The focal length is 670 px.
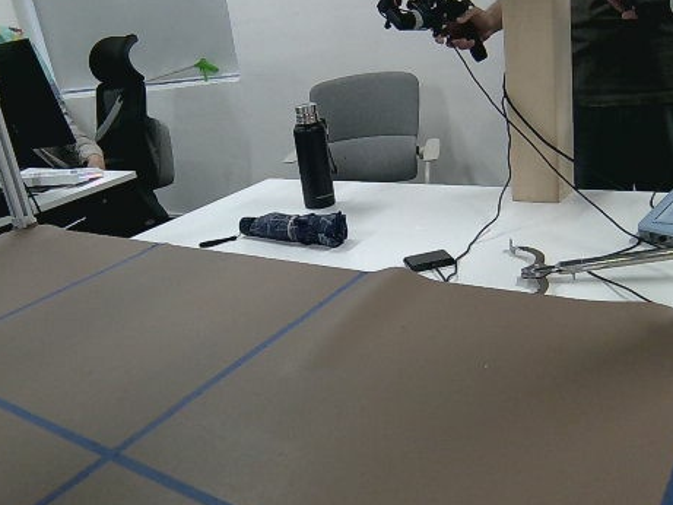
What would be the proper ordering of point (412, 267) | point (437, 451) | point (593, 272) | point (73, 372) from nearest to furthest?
1. point (437, 451)
2. point (73, 372)
3. point (593, 272)
4. point (412, 267)

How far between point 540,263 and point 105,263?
0.673m

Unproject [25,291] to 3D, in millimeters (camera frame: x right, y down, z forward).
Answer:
(-458, 57, 974)

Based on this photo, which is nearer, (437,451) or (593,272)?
(437,451)

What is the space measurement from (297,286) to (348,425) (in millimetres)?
309

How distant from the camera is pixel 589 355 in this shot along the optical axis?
625 millimetres

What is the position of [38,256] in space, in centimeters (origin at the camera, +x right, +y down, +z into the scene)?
(-50.0, 0.6, 111.3)

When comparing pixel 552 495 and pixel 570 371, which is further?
pixel 570 371

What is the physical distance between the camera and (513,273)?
1041 mm

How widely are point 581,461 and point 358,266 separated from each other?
0.678m

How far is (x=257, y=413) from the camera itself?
0.609 meters

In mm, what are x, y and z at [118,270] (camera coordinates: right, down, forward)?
(-326, 27, 997)

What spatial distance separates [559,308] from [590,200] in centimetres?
63.7

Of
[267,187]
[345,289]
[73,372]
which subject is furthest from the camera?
[267,187]

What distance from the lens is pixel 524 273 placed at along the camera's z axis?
1.009 meters

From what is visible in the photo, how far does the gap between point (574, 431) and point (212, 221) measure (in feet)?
3.605

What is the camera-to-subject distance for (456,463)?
51.3 centimetres

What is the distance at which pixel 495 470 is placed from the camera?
19.72 inches

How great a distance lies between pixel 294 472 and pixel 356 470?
50mm

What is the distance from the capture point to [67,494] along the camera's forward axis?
0.539m

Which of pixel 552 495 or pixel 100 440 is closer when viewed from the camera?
pixel 552 495

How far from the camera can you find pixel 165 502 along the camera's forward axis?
0.513 meters

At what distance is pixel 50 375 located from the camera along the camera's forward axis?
0.727 metres
